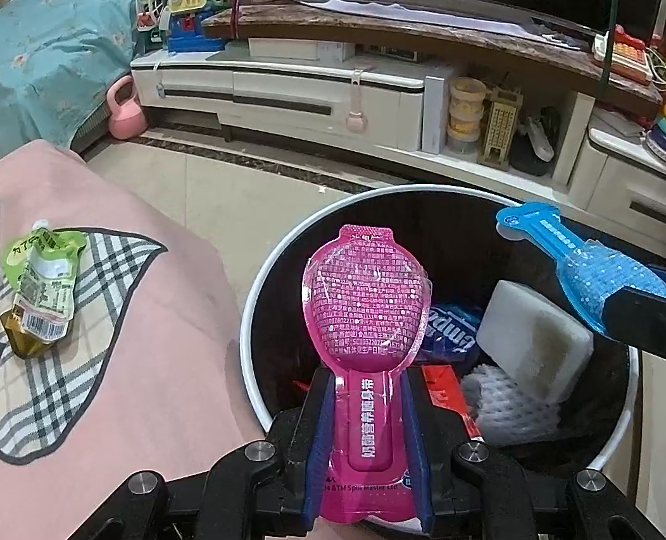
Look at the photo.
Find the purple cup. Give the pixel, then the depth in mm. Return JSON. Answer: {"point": null, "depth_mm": null}
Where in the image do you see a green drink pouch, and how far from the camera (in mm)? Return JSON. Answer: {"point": [38, 289], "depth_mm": 213}
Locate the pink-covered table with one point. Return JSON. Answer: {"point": [67, 435]}
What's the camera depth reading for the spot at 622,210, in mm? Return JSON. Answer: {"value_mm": 745}
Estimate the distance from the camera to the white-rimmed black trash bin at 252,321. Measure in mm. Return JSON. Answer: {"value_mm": 181}
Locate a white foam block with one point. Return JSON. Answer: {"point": [532, 334]}
